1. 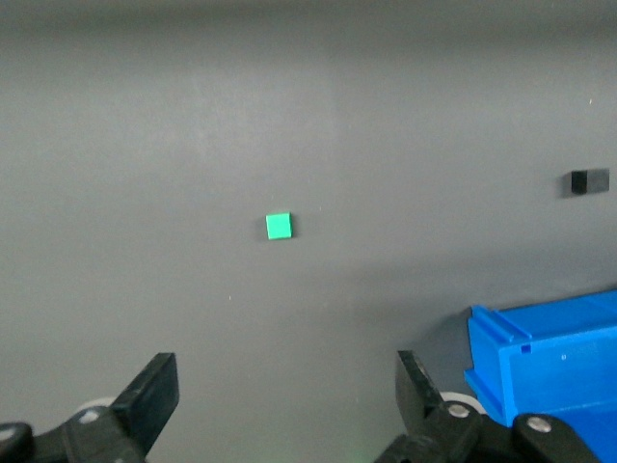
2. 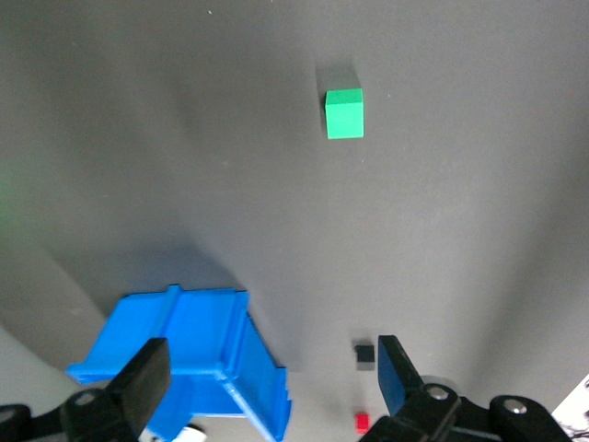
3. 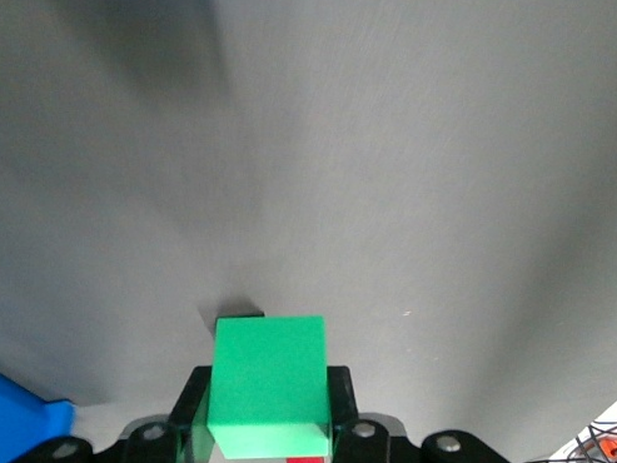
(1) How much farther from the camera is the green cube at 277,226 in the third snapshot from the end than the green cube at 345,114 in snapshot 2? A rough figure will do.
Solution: 26 cm
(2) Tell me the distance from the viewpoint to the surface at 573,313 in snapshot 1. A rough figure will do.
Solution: 56 cm
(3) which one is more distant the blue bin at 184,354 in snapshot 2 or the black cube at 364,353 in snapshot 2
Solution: the black cube
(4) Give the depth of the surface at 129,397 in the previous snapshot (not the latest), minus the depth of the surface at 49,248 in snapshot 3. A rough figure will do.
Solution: -14 cm
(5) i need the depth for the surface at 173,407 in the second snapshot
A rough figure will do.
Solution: 70 cm
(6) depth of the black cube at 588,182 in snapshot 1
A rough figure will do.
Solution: 59 cm
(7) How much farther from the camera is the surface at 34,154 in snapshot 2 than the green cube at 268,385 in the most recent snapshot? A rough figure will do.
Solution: 31 cm
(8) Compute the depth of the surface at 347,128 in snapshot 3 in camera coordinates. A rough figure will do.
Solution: 22 cm
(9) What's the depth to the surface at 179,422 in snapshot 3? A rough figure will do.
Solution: 13 cm
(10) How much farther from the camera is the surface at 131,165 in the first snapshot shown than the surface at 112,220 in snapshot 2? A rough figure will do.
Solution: 8 cm
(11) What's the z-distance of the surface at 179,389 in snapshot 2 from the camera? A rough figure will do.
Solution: 72 cm
